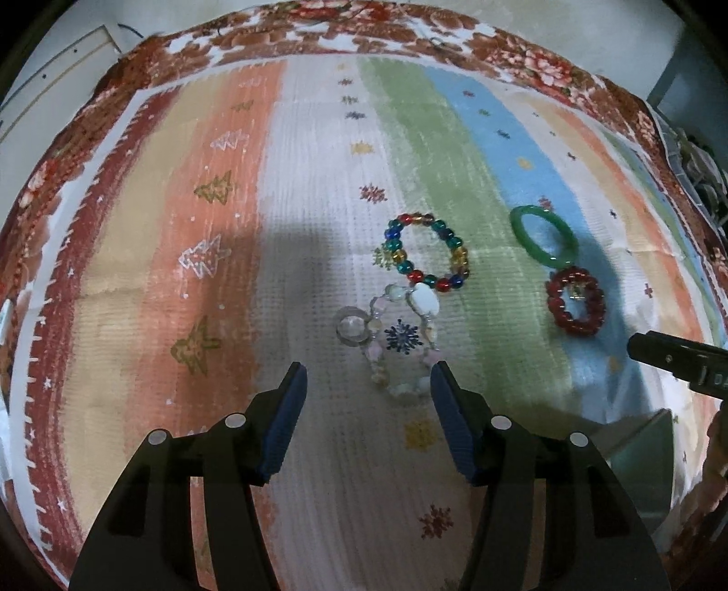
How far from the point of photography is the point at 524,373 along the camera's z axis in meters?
0.168

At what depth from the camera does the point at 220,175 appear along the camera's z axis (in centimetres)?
20.8

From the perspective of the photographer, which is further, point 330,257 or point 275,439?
point 330,257

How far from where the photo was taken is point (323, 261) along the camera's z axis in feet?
0.607

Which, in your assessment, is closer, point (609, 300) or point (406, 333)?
point (406, 333)

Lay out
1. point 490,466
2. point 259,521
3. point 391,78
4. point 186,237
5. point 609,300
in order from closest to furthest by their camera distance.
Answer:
1. point 490,466
2. point 259,521
3. point 186,237
4. point 609,300
5. point 391,78

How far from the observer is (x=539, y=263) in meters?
0.210

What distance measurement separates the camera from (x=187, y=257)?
0.174 m

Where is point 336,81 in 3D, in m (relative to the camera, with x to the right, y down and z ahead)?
(-0.045, -0.304, 0.300)

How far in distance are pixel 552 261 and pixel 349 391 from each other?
207 mm

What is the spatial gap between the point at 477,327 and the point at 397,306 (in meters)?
0.057

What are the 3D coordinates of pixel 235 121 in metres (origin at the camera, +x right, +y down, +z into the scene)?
(-0.151, -0.203, 0.244)

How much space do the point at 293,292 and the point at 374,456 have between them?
0.110 meters

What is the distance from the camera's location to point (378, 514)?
0.121 m

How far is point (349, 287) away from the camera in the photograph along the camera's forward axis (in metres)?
0.179

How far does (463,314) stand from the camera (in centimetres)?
18.0

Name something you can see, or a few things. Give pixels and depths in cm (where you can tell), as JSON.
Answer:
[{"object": "striped cloth", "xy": [318, 191], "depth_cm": 21.0}, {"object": "clear glass ring", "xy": [351, 325]}]

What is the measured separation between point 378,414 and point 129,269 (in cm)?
21.7
